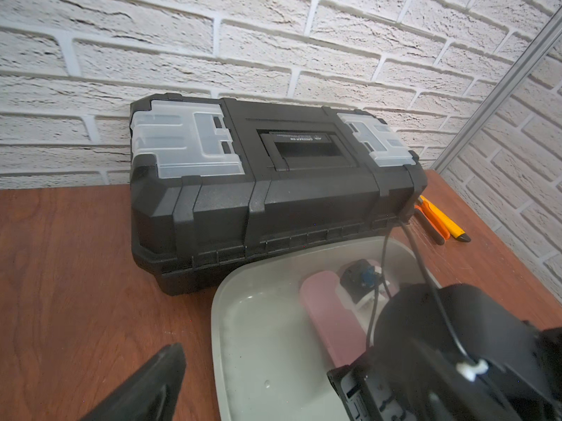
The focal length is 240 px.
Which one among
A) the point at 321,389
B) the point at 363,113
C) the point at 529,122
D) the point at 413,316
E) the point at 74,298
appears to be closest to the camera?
the point at 413,316

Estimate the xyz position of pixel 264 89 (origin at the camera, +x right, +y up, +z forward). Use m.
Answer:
(-0.027, 0.196, 0.420)

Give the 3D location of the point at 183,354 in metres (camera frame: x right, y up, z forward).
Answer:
(-0.039, -0.055, 0.097)

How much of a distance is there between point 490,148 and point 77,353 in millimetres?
961

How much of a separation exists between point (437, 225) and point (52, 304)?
28.07 inches

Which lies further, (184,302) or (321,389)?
(184,302)

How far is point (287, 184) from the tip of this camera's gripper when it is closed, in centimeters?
18.9

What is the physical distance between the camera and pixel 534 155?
0.558 m

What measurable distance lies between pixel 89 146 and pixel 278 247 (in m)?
0.341

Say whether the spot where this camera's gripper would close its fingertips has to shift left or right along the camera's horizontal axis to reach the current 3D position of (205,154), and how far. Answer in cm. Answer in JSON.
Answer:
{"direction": "left", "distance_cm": 8.5}

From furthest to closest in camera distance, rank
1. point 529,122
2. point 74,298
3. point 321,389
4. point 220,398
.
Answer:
point 529,122 → point 74,298 → point 321,389 → point 220,398

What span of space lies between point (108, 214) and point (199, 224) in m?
0.254

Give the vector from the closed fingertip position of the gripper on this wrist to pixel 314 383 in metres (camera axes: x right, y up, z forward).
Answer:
(0.038, -0.155, 0.202)

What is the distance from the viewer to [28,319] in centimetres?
29.1

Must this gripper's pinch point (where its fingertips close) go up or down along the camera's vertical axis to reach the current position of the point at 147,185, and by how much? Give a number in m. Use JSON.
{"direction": "up", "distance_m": 0.074}

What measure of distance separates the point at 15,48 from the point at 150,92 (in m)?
0.133

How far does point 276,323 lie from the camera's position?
33.2 centimetres

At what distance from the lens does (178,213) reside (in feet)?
0.728

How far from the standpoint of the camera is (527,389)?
112mm

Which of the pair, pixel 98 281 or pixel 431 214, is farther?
pixel 431 214

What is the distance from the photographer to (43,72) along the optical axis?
0.318m

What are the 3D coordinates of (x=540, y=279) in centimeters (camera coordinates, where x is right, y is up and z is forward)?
(67.6, -16.8, 56.5)

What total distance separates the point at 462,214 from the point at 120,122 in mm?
805

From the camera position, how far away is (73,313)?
303 mm

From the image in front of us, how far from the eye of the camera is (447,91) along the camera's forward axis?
564mm

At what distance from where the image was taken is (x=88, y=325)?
11.75 inches

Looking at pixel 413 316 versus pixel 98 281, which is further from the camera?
pixel 98 281
